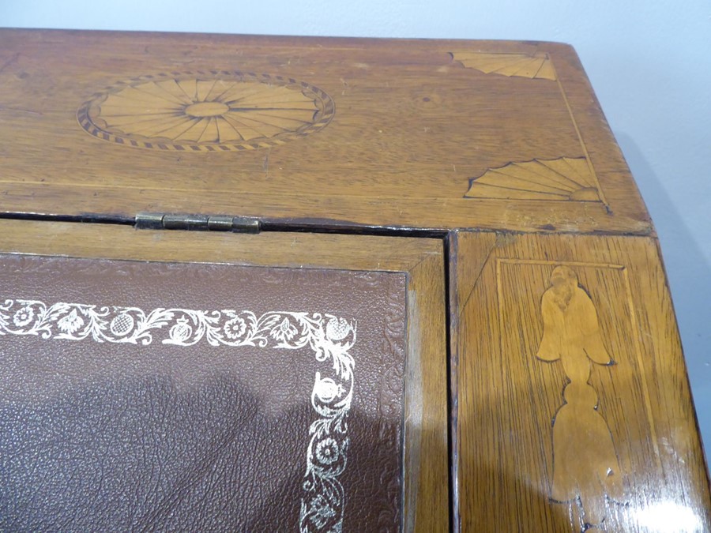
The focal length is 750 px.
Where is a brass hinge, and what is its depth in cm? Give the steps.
Position in the image: (197, 222)
Endpoints: (137, 220), (258, 225)
Span in the image = sqrt((258 - 137)**2 + (225 - 220)**2) = 121 px
True span ~ 4.9 cm
Distance = focal length * true span / span in the image = 750 * 4.9 / 121 = 30.4 cm
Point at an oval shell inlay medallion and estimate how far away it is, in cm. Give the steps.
Position in the image: (205, 110)
Endpoints: (77, 115), (333, 108)
Span in the image = sqrt((333 - 77)**2 + (115 - 108)**2) = 256 px
True span ~ 12.5 cm
Distance = focal length * true span / span in the image = 750 * 12.5 / 256 = 36.6 cm
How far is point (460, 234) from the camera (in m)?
0.296
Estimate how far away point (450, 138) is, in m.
0.343
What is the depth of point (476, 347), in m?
0.270
